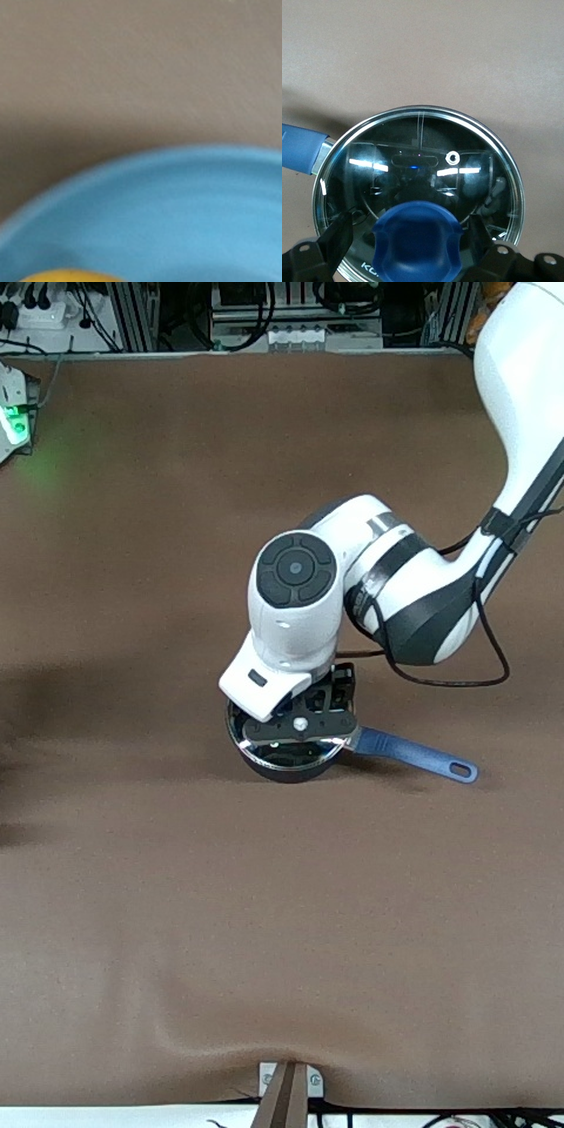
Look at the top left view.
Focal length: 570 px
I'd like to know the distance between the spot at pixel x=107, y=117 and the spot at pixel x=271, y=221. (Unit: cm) 6.4cm
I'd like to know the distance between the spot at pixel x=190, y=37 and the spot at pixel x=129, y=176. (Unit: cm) 5.1cm
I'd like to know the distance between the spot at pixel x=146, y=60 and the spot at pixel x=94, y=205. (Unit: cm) 5.1cm
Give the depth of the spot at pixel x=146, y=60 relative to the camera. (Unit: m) 0.193m
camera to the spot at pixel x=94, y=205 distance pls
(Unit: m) 0.182m
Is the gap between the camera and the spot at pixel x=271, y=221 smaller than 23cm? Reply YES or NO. YES
